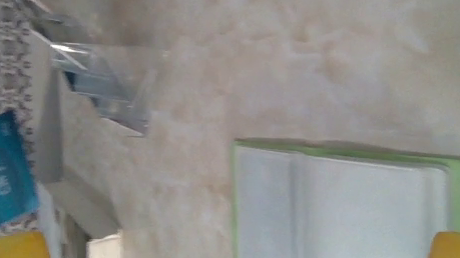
(1) What about the blue credit card at (4, 195), within 4 inches of the jaw tips? (yes/no)
Solution: No.
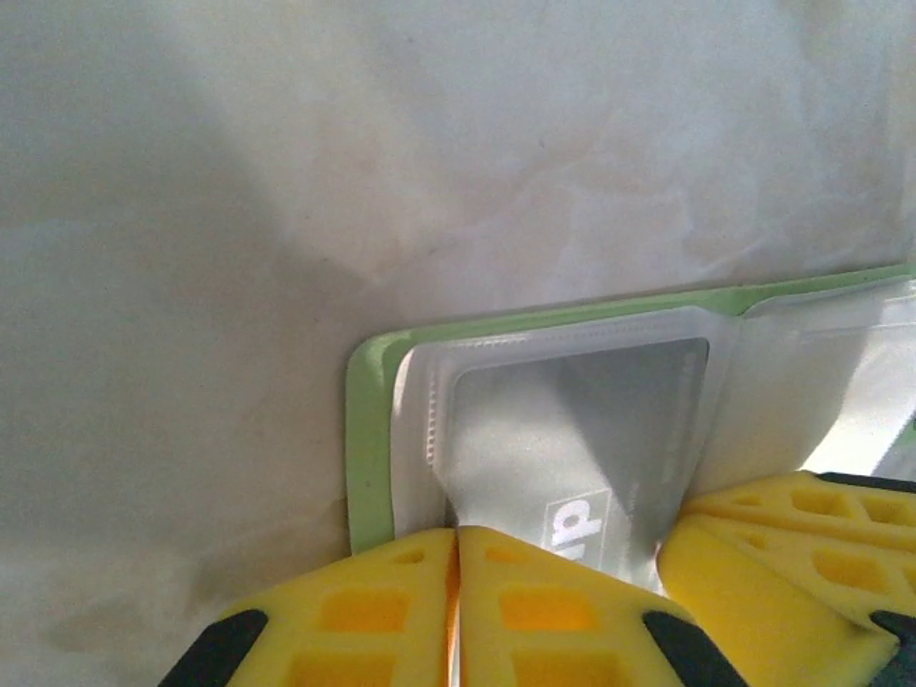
(2) What about the green cover at (374, 364), within 0.9 inches of the jaw tips? (yes/no)
Solution: No.
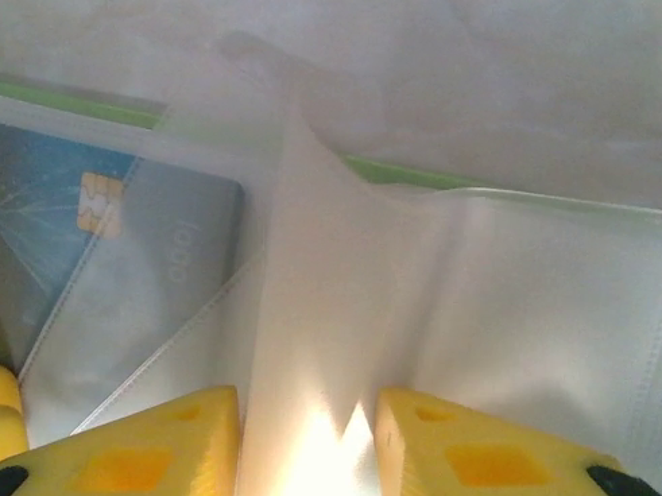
(3) What about the blue credit card at (54, 197), within 4 inches of the jaw tips? (yes/no)
Solution: Yes.
